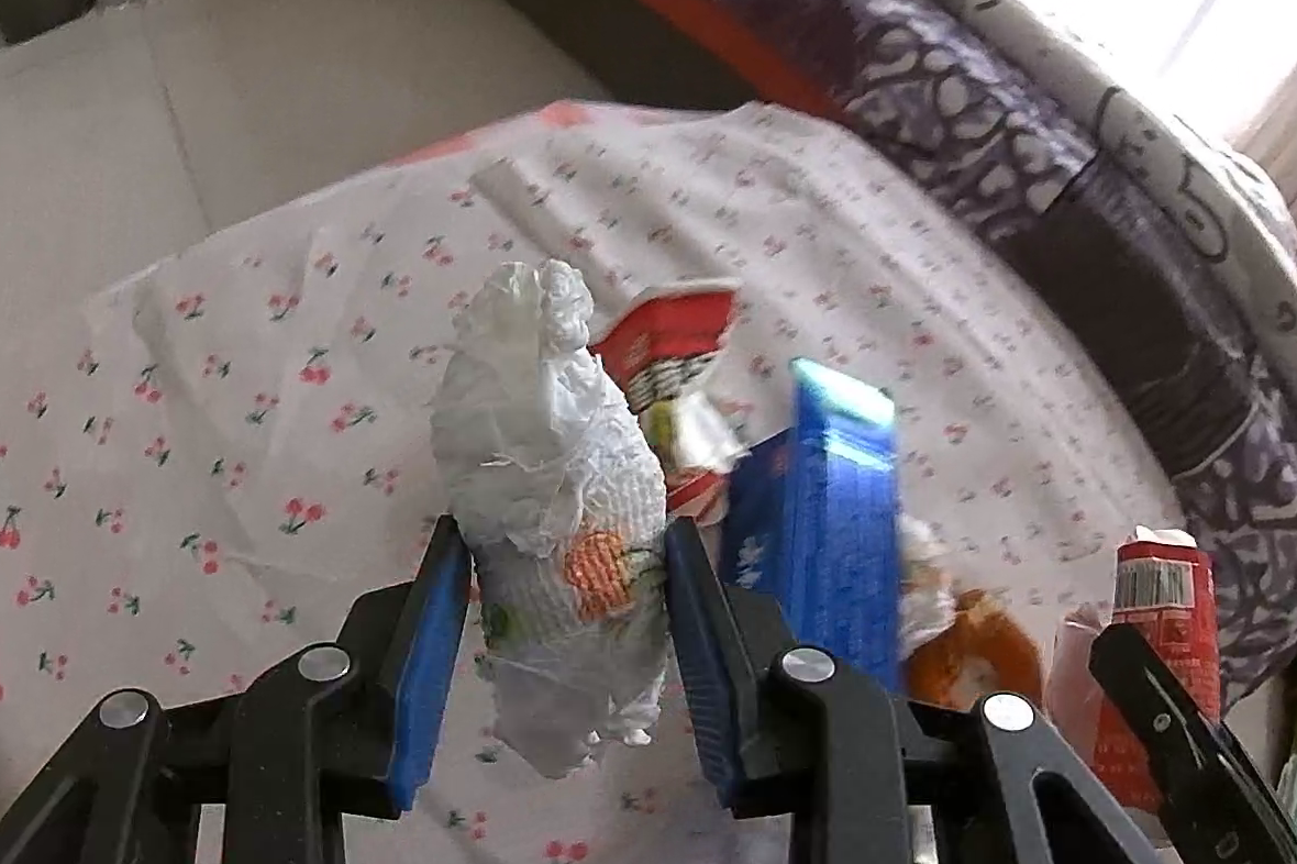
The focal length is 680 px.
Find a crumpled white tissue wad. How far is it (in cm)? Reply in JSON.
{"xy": [555, 490], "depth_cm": 10.9}
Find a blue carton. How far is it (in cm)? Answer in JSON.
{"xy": [824, 523], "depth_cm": 24.9}
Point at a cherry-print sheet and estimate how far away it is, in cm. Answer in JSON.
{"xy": [154, 446], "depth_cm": 23.4}
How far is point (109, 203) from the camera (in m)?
0.623
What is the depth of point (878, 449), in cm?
27.9
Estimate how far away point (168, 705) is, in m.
0.184
